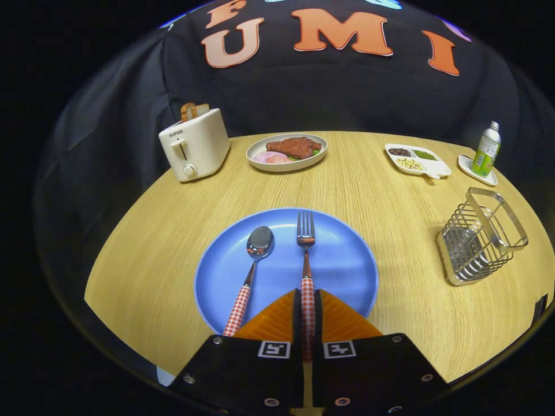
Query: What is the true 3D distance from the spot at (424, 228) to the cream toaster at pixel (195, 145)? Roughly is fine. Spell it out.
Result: Four hundred seventy-three millimetres
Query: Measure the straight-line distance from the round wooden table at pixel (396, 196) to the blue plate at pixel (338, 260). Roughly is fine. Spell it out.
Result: One hundred eighty-two millimetres
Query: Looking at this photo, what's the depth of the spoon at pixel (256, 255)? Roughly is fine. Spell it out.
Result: Two hundred thirty millimetres
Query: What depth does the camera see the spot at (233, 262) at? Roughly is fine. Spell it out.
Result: Two hundred thirty-one millimetres
